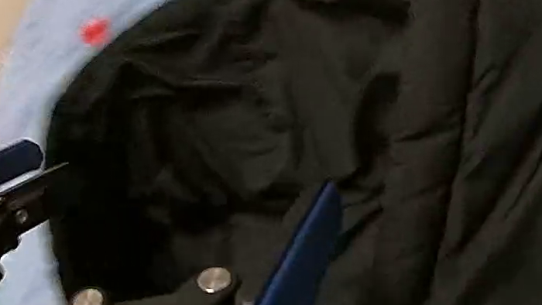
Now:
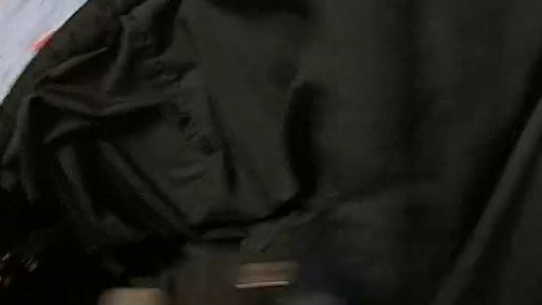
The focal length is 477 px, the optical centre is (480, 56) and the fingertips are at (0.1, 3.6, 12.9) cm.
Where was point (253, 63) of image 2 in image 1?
[333, 57]
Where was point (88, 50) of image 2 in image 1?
[183, 29]
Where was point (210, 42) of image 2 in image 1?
[294, 37]
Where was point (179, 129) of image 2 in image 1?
[253, 108]
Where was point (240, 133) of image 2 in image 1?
[311, 117]
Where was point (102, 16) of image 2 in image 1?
[202, 3]
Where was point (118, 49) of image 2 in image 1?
[208, 32]
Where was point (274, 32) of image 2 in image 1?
[357, 32]
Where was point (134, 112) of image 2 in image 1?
[214, 89]
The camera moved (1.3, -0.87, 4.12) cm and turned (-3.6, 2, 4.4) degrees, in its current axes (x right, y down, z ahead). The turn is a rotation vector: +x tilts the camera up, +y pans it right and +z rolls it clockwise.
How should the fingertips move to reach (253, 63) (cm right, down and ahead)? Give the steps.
In image 1: (333, 57)
Lens distortion: too large to triangulate
Depth ≈ 15.7 cm
Right of the camera ≈ -8.1 cm
Down from the camera ≈ 0.2 cm
Offset = (right, down, depth) - fingertips = (-8.1, 0.2, 15.7) - (0.1, 3.6, 12.9) = (-8.2, -3.4, 2.8) cm
Would the fingertips close on that exact spot? no
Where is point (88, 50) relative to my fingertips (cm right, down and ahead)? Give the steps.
In image 1: (183, 29)
Lens distortion: too large to triangulate
Depth ≈ 14.3 cm
Right of the camera ≈ -15.7 cm
Down from the camera ≈ -0.2 cm
Offset = (right, down, depth) - fingertips = (-15.7, -0.2, 14.3) - (0.1, 3.6, 12.9) = (-15.8, -3.8, 1.4) cm
Would the fingertips close on that exact spot? no
